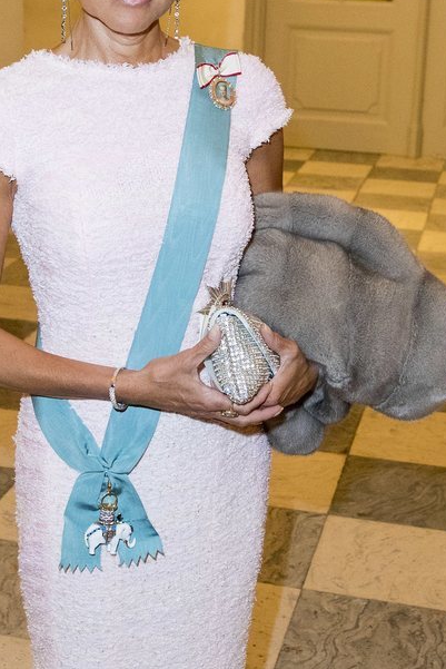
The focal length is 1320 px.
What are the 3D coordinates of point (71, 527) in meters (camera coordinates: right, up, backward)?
(-0.17, -0.22, -1.50)

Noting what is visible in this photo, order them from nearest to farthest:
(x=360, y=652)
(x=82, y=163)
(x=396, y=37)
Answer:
(x=82, y=163), (x=360, y=652), (x=396, y=37)

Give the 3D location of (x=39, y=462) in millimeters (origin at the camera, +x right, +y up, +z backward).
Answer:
(-212, -148, -1514)

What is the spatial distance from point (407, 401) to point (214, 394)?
323 millimetres

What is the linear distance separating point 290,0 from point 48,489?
7.47 meters

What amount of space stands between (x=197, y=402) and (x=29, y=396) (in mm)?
244

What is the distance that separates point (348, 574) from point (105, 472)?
1.78 metres

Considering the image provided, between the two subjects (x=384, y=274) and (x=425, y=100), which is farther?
(x=425, y=100)

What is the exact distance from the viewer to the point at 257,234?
1570 millimetres

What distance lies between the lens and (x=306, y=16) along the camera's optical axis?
28.2 feet

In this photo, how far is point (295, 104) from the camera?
885 cm

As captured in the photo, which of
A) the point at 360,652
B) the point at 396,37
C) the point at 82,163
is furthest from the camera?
the point at 396,37

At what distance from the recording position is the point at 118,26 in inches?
57.2

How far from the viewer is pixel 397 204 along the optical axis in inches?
284

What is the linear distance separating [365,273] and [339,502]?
82.0 inches

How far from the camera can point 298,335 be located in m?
1.54

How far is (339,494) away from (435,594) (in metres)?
0.58

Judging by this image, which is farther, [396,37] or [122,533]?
[396,37]

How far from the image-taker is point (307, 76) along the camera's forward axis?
28.5 ft

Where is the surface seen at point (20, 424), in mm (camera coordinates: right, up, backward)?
(-247, -110, -1598)

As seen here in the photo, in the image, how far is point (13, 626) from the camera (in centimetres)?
283

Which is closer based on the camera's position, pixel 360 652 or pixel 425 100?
pixel 360 652

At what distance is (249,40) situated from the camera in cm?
848
